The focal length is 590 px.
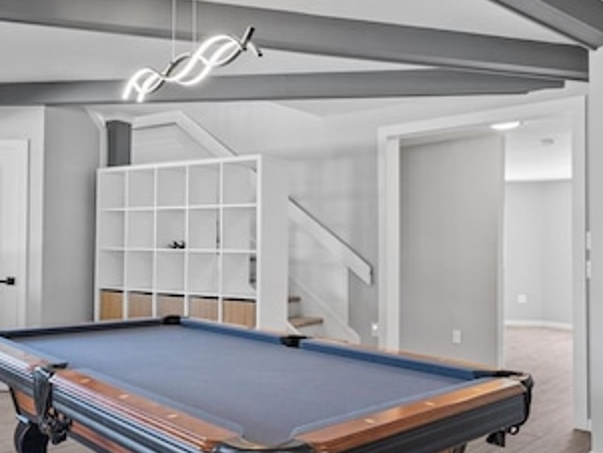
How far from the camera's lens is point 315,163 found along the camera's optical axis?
5.76m

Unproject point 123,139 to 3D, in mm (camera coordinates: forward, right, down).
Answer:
(5556, -1706, -825)

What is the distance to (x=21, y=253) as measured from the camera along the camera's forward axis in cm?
474

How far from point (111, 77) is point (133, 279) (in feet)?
5.80

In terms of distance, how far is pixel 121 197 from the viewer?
5.31 meters

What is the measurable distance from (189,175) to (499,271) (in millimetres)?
2888

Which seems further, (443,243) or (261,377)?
(443,243)

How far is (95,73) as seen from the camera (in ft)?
14.6

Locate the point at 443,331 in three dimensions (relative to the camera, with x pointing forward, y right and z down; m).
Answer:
(5.64, 1.33, 1.00)

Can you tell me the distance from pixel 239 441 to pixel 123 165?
4597mm

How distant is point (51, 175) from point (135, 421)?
396 centimetres

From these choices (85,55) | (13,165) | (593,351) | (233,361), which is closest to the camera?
(233,361)

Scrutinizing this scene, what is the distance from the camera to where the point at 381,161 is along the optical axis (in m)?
5.09

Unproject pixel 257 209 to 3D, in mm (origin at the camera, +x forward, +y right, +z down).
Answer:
(4448, -343, -126)

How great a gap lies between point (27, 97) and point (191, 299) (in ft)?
6.96

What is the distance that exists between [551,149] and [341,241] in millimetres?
2948

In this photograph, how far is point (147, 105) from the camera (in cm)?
541

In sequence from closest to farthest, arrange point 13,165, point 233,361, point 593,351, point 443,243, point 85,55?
point 233,361, point 593,351, point 85,55, point 13,165, point 443,243

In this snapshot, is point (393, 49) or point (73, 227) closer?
point (393, 49)

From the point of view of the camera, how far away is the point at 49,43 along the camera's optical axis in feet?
12.2

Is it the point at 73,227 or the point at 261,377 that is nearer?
the point at 261,377

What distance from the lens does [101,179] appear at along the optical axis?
17.3 ft

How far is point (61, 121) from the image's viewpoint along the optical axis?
4991 mm
